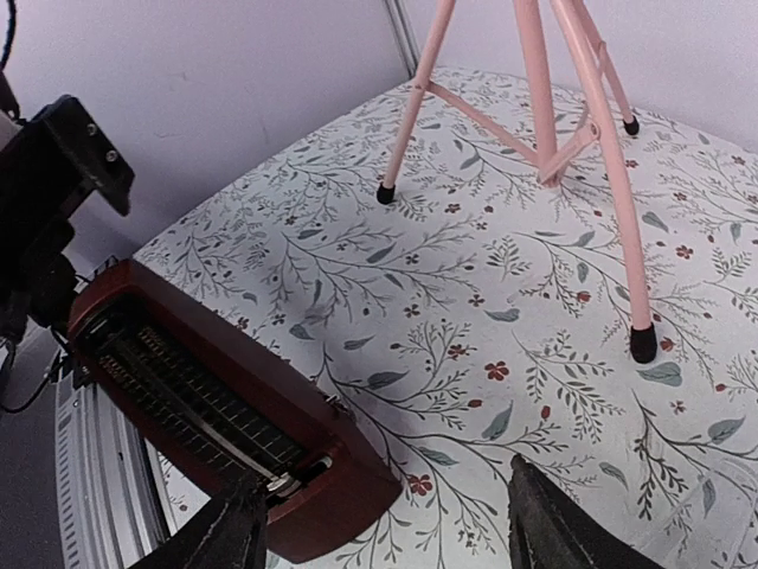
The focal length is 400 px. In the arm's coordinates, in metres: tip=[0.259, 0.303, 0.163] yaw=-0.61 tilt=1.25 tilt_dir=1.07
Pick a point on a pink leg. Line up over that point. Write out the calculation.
Pink leg: at (643, 332)
Where the gripper would land: (466, 550)
Error right in the picture ~ 0.139 m
Error up in the picture ~ 0.107 m
Picture right, in the arm's axes = (cos(yaw), sin(yaw)) = (cos(-0.61), sin(-0.61)) = (0.820, -0.573)
Picture up, in the arm's axes = (-sin(yaw), cos(yaw)) = (0.573, 0.820)
Move = error right * picture right + error up * picture up = 0.139 * (0.820, -0.573) + 0.107 * (0.573, 0.820) = (0.175, 0.008) m
Goal = tip + move = (0.259, 0.303) + (0.175, 0.008) = (0.434, 0.311) m
Distance to move = sqrt(0.175**2 + 0.008**2) = 0.175 m
Lined up before moving (within 0.02 m)? 0.175 >= 0.02, so no
